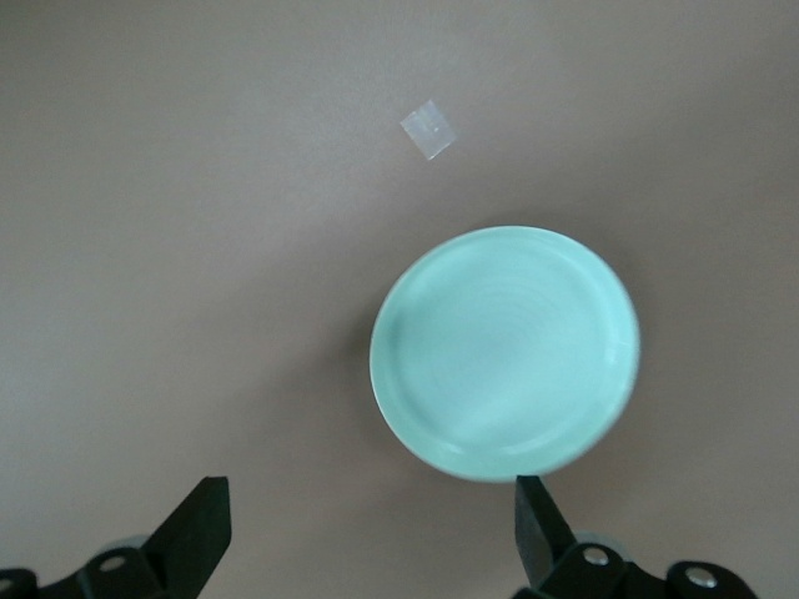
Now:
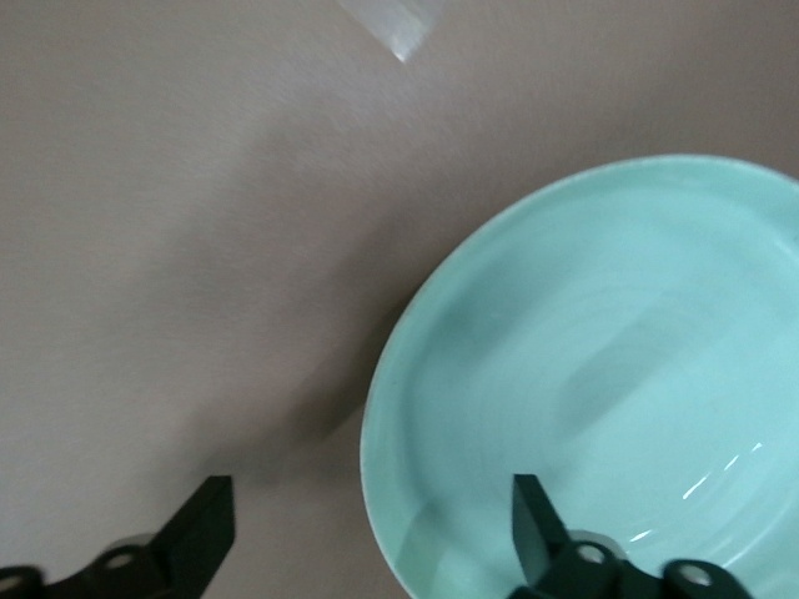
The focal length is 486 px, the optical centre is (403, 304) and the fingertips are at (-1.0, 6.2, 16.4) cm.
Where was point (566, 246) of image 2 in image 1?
[478, 261]
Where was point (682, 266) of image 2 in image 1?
[539, 272]
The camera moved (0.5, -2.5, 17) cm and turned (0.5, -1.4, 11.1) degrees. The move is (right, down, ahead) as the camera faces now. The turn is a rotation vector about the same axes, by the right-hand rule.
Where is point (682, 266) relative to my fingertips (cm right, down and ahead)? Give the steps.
Same point in image 1: (539, 272)
Lens distortion: small
With the camera's turn undone = (539, 272) rotated by (-0.5, 1.4, -11.1) degrees = (543, 249)
Disparity in x = 543 - 682 = -139 px
Pixels from centre = 543 - 403 = 140 px
Depth = (focal length × move right - pixels from centre × move ahead) / disparity = (486 × 0.5 - 140 × 17) / (-139) = (243 - 2380) / (-139) = -2137 / (-139) = 15.4 cm
Right of the camera = (x - centre x) × depth / focal length = (682 - 403) × 15.4 / 486 = 8.8 cm
Down from the camera = (y - centre y) × depth / focal length = (266 - 304) × 15.4 / 486 = -1.2 cm
From the fingertips = (right, down, depth) - fingertips = (8.8, -1.2, 15.4) - (-1.0, 6.2, 16.4) = (9.8, -7.4, -1.0) cm
Between the fingers? no
